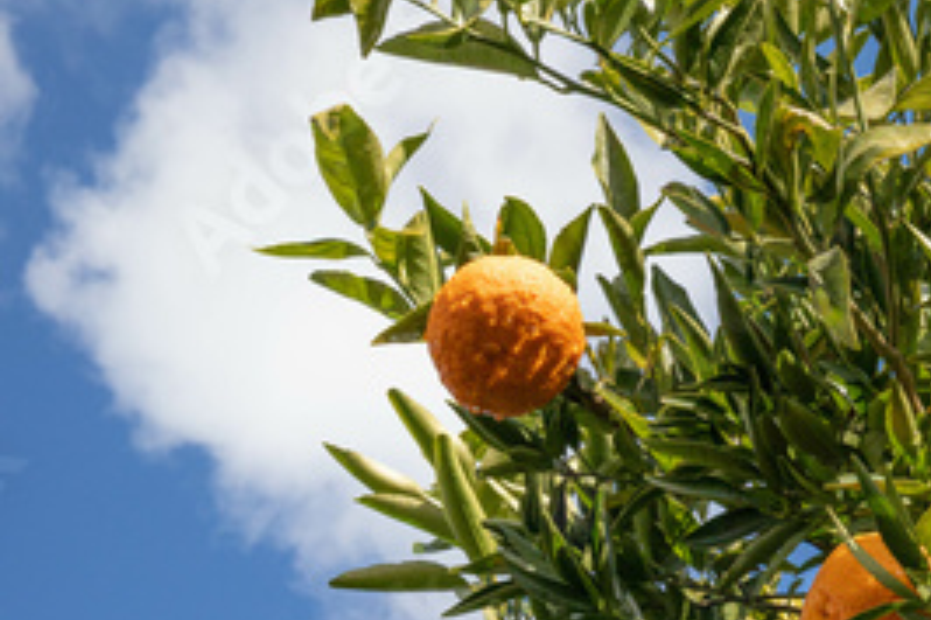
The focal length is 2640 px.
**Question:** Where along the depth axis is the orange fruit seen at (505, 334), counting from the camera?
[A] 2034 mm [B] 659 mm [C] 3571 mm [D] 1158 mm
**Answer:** [D] 1158 mm

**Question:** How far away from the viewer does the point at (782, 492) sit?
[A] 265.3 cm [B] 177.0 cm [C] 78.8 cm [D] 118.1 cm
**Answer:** [D] 118.1 cm

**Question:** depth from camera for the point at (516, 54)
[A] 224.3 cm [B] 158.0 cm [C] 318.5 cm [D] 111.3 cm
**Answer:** [D] 111.3 cm

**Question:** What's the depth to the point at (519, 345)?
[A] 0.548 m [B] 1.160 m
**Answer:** [B] 1.160 m

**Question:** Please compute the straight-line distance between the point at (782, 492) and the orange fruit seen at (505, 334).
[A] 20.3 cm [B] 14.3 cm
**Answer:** [B] 14.3 cm

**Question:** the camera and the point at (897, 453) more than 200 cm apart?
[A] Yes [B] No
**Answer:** [B] No

